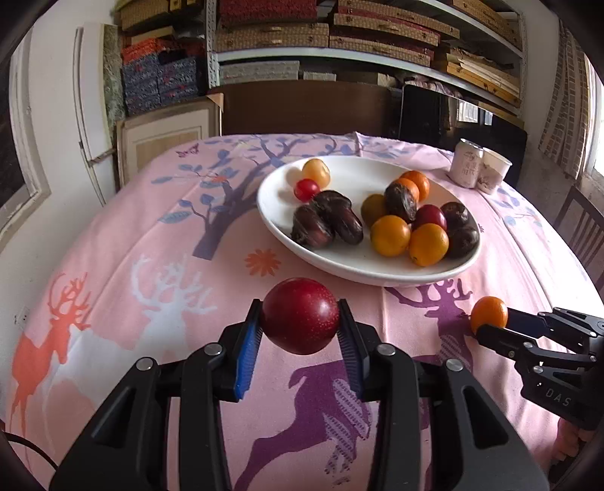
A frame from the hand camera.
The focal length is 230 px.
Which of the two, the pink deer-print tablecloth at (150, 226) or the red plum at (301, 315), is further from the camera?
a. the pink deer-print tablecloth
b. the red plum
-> a.
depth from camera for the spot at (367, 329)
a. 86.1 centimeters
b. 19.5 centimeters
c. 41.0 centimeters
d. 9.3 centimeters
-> d.
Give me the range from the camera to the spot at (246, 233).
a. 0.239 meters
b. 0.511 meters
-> a.
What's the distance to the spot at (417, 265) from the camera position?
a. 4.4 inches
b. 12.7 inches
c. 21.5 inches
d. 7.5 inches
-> d.
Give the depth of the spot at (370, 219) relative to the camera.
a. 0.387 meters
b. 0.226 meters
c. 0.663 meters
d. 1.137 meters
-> b.
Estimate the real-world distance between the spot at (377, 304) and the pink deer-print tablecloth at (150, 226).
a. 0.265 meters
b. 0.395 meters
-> a.
